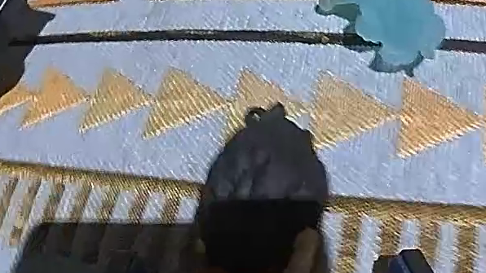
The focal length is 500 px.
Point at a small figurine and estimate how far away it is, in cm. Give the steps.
Location: (264, 195)
Edges: (200, 242), (312, 264)
Span in pixels = √((312 - 200)² + (264 - 242)²) = 114 px
Physical span ≈ 2.6 cm
Depth = focal length × physical span / span in pixels = 500 × 2.6 / 114 = 11.4 cm
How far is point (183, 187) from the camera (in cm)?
14.7
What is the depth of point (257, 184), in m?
0.112
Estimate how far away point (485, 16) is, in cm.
16.1
